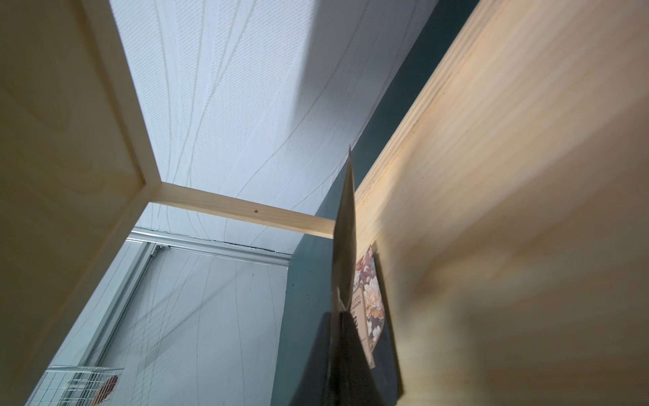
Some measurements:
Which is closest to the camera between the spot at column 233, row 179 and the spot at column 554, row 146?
The spot at column 554, row 146 is nearer.
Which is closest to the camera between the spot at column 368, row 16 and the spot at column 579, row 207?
The spot at column 579, row 207 is nearer.
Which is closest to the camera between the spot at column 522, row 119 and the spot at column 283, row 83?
The spot at column 522, row 119 is nearer.
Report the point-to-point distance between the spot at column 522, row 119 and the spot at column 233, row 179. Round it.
Around 46 centimetres, point to point.
